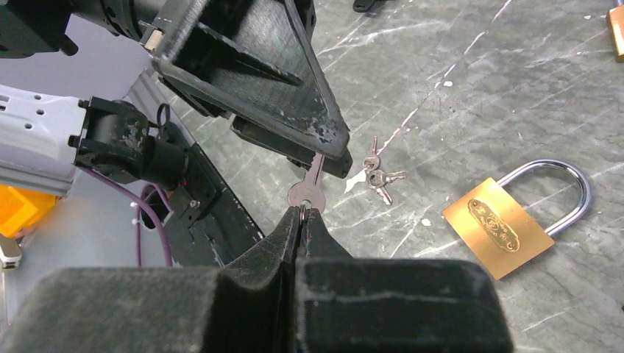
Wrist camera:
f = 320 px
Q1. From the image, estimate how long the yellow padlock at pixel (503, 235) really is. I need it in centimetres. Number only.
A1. 10

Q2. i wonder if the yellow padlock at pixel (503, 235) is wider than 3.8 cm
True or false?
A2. true

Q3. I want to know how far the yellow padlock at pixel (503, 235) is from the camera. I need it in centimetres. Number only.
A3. 24

